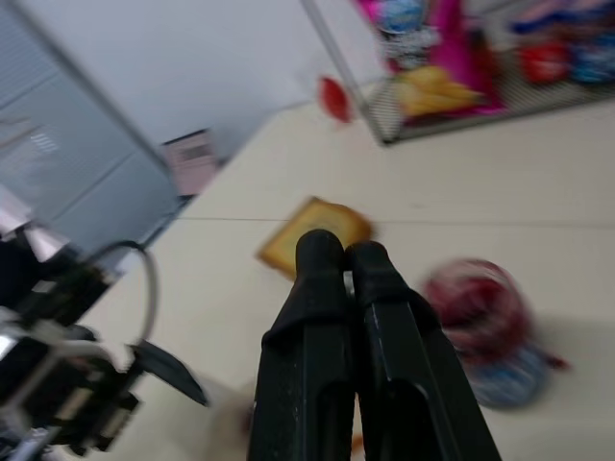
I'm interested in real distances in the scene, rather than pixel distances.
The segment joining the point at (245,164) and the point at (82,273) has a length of 59.1 centimetres.
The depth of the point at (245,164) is 81.8 centimetres.
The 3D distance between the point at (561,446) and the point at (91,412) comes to 27.7 centimetres.
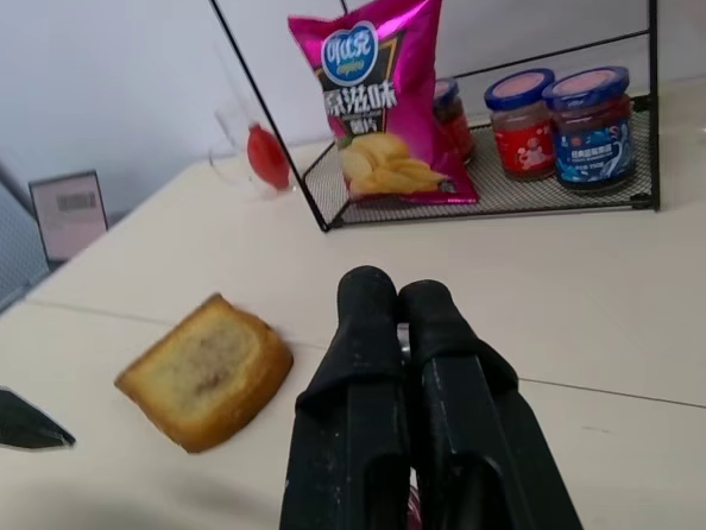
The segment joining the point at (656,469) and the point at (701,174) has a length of 24.4 centimetres.
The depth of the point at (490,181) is 44.6 centimetres.
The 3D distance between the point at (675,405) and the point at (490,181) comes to 26.7 centimetres.
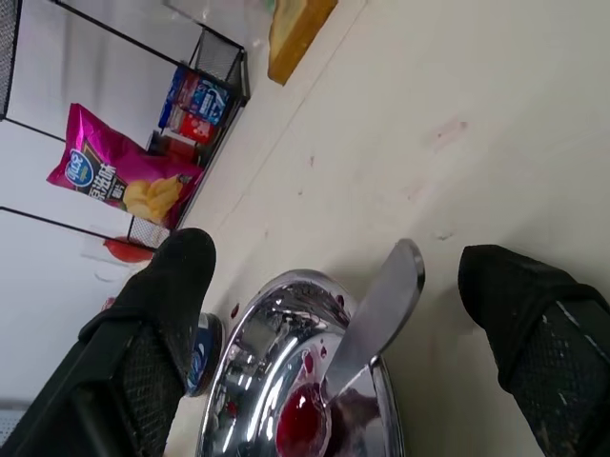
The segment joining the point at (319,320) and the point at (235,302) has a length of 13.3 centimetres.
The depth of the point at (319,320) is 16.0 centimetres.
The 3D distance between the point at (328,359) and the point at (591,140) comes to 11.4 centimetres.
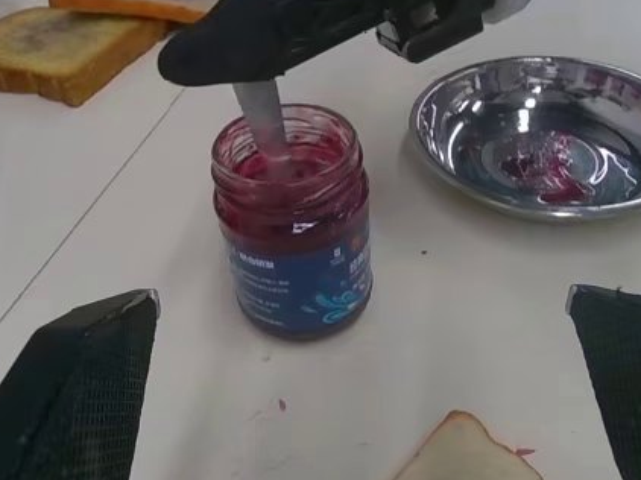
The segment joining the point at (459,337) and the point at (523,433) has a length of 4.6 centimetres.
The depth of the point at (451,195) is 30.6 centimetres.
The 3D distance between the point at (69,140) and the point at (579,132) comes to 29.8 centimetres.
